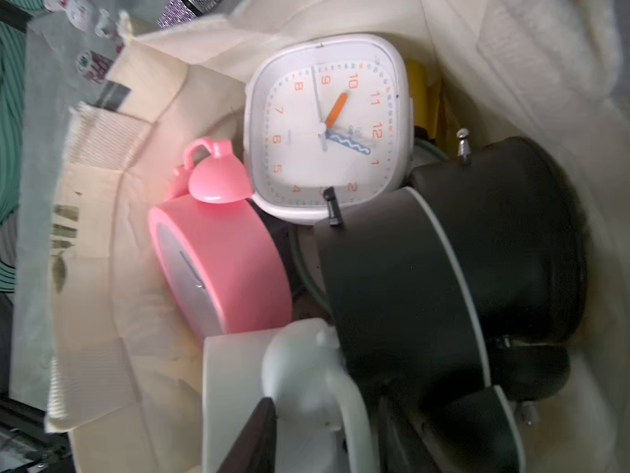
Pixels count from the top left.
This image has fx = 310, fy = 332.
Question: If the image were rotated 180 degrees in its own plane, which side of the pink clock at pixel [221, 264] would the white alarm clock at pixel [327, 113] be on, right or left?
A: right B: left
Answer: B

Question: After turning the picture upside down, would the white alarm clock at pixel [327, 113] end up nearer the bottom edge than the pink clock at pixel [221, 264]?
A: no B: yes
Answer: B

